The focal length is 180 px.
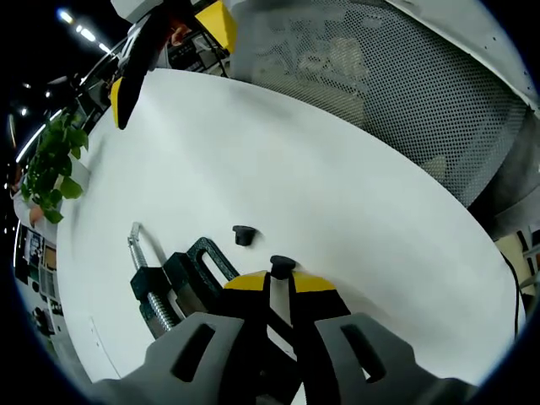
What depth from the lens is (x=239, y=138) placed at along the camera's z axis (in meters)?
0.200

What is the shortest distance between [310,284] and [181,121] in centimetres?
30.9

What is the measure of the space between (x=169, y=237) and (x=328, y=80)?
0.267 metres

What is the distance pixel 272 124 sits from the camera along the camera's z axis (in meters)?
0.198

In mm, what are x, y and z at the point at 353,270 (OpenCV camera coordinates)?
(57, 55, 116)

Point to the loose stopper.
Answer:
[244, 234]

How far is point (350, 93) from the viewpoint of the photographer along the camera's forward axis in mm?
178

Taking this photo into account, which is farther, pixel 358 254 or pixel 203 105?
pixel 203 105

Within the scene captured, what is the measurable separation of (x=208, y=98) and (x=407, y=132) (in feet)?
1.032

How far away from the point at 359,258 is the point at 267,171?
0.369ft

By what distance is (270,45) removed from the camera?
0.653 feet

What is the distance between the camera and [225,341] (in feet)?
0.147

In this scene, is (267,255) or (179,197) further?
(179,197)

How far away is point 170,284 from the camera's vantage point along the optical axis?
119 millimetres

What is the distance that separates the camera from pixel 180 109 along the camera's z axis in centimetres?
28.7

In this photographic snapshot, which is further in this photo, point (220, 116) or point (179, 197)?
point (220, 116)

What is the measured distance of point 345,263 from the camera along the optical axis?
120 millimetres

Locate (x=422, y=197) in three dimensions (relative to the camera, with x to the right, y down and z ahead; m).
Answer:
(0.132, 0.001, 0.123)

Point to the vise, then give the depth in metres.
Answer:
(181, 283), 0.115 metres
